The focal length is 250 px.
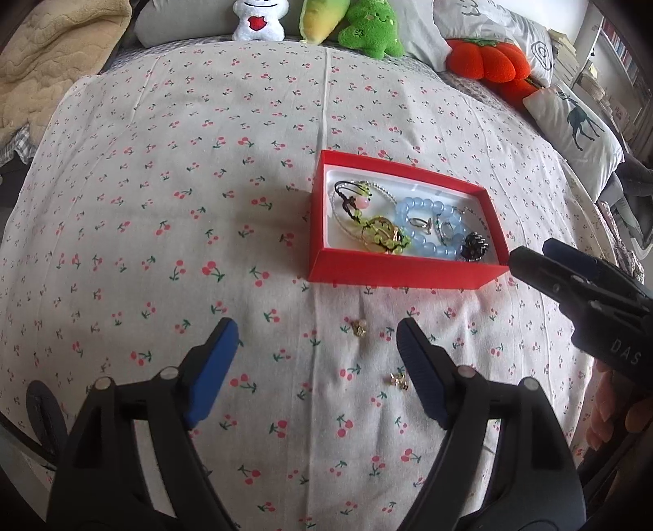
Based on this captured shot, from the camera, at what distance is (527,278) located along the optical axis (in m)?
0.104

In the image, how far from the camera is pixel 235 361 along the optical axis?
0.516 feet

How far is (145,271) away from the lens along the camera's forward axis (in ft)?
0.555

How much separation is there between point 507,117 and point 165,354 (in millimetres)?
716

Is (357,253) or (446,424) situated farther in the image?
(357,253)

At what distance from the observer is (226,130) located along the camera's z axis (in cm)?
24.9

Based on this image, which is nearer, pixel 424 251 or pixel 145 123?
pixel 424 251

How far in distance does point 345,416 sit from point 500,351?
166 mm

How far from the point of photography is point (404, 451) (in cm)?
14.0

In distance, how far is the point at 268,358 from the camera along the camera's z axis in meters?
0.162

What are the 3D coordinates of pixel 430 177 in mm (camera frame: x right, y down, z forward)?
(106, -74, 207)

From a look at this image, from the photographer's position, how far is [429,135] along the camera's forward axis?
1.013 feet

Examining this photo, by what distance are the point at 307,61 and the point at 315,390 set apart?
1.406ft

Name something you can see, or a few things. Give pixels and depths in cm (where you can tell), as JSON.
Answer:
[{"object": "red box", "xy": [400, 269], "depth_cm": 17.6}, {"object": "deer-print pillow", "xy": [571, 122]}]

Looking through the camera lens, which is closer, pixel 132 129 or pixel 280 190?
pixel 280 190

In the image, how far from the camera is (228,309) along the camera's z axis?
17.1cm

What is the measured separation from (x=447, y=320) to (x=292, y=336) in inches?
5.40

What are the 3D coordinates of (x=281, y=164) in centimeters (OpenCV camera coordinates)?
(-3.4, -9.2, 23.7)
